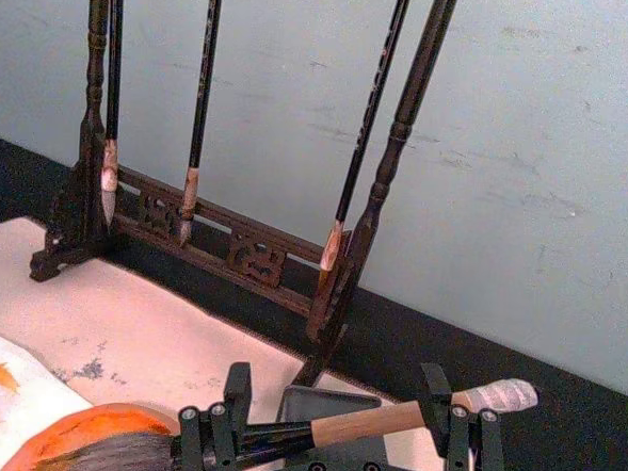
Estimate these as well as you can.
Input: Camera-to-spot at (498, 151) range?
Output: roughly 0.395 m
Input: Camera-to-spot at (359, 450) range?
Output: roughly 0.229 m
Input: Camera-to-spot at (62, 345) range?
Output: roughly 0.312 m
